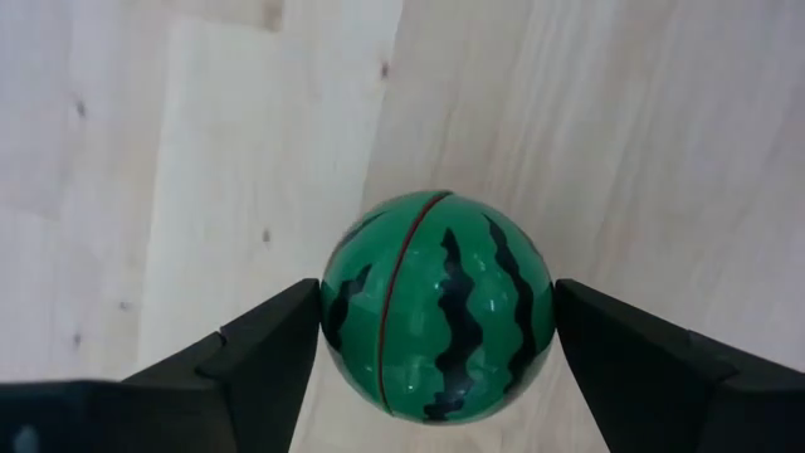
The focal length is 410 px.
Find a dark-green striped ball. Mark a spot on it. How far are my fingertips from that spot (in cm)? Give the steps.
Where the fingertips would meet: pixel (443, 301), depth ≈ 11.0 cm
Dark-green striped ball: pixel (438, 306), depth ≈ 8.8 cm
Forward = object depth - fingertip depth = 8.8 - 11.0 = -2.2 cm
Right of the fingertips ≈ -0.3 cm
Down from the fingertips ≈ -0.3 cm
Straight-line distance = √(forward² + right² + down²) = √((-2.2)² + (-0.3)² + (-0.3)²) = 2.2 cm
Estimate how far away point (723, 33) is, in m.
0.14
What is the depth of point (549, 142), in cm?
15.5
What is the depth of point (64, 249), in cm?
19.7
